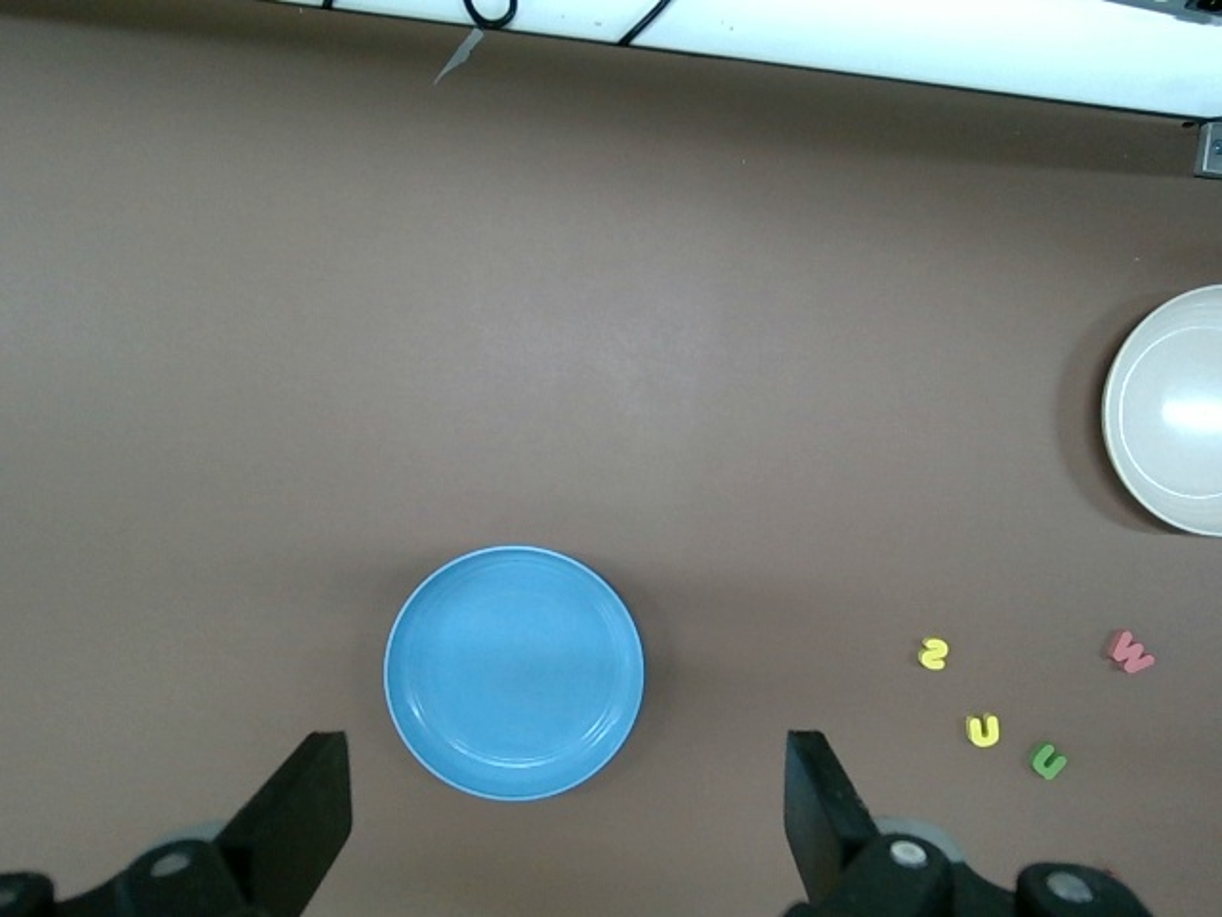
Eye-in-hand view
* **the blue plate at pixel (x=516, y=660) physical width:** 20 centimeters
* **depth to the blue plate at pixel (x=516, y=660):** 58 centimeters
